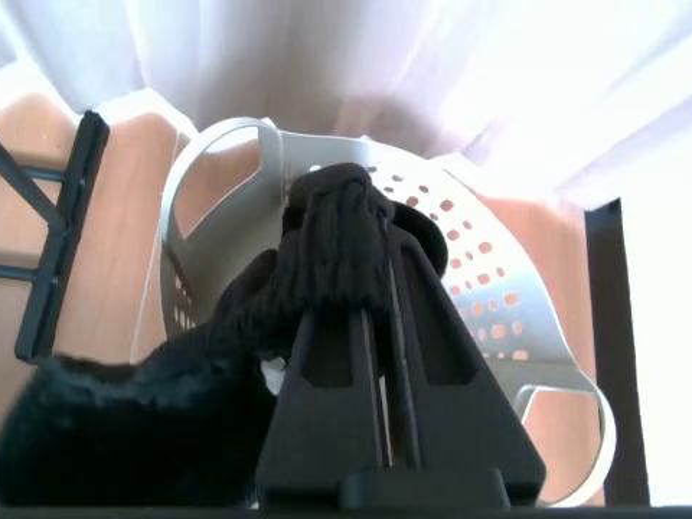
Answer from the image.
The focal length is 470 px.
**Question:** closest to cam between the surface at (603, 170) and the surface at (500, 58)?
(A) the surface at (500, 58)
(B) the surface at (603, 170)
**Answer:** A

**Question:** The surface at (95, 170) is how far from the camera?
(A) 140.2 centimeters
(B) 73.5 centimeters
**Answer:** B

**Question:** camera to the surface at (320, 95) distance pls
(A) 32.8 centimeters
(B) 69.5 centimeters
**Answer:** B

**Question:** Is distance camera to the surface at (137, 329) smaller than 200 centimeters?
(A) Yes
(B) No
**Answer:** A

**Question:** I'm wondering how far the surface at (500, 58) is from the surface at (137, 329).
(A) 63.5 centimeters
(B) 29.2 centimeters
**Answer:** A

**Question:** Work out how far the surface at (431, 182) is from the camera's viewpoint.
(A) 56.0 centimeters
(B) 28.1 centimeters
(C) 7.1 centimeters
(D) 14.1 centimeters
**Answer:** A

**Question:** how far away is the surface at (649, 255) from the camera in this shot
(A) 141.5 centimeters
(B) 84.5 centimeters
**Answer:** B

